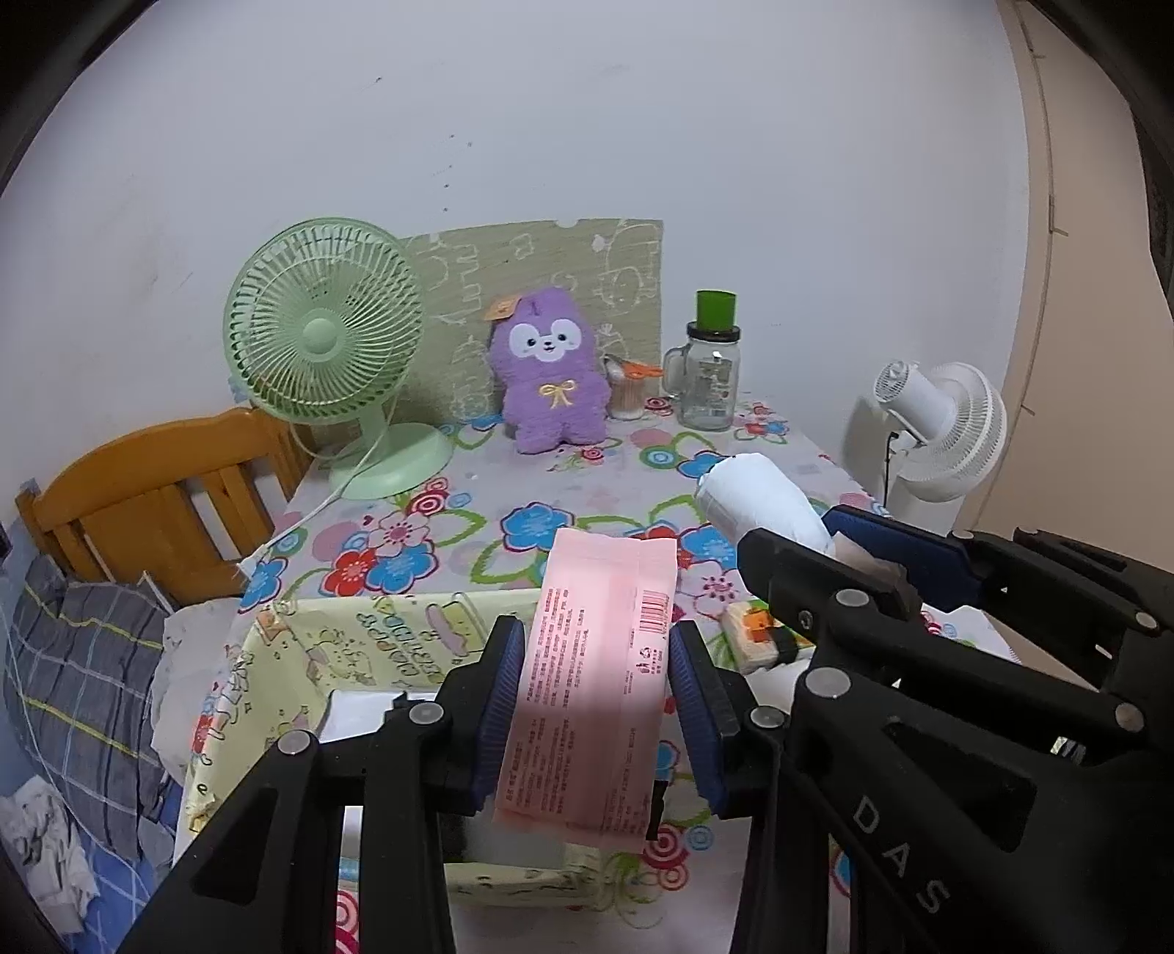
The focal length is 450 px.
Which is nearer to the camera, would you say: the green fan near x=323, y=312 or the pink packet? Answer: the pink packet
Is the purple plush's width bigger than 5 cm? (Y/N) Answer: Y
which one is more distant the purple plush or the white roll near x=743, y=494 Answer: the purple plush
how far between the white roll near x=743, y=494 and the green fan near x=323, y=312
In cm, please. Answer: around 39.3 cm
